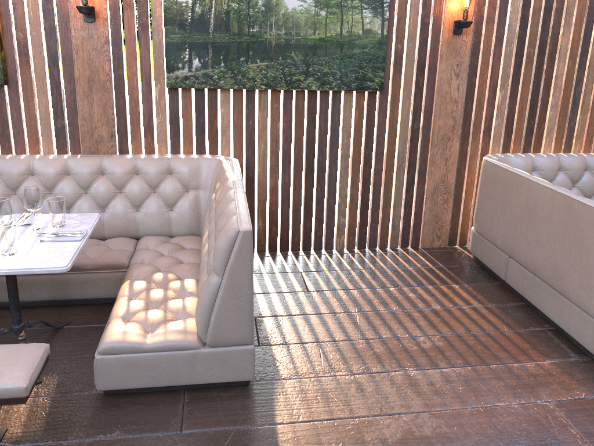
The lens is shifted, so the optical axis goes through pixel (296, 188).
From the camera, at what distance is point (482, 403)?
2.54m

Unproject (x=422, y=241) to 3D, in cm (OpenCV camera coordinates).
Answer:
(110, 46, 448)

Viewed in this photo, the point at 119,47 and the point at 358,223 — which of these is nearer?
the point at 119,47

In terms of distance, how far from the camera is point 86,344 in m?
2.94

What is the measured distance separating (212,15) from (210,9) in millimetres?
44

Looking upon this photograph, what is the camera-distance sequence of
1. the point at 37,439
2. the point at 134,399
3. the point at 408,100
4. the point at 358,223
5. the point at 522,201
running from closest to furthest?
the point at 37,439 < the point at 134,399 < the point at 522,201 < the point at 408,100 < the point at 358,223

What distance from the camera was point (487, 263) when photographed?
158 inches

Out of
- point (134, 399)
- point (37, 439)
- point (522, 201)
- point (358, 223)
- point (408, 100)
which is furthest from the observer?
point (358, 223)

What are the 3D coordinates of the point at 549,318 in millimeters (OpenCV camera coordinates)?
(1621, 836, 3301)

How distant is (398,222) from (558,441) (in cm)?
228

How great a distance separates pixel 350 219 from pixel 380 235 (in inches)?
12.2

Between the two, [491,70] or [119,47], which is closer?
[119,47]

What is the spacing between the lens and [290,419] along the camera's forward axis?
2.39 metres

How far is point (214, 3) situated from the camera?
3.64m

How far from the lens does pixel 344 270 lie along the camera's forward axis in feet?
13.1

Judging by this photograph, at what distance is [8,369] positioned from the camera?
206 cm

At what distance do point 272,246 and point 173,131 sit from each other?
4.06ft

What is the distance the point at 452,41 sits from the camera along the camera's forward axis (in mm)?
4038

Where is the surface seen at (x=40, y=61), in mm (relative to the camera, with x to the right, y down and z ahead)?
(-1815, -900, 3638)

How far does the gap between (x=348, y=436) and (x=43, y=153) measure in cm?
294

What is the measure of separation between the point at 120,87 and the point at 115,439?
2440 millimetres

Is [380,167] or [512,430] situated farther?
[380,167]

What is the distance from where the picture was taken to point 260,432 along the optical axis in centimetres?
231
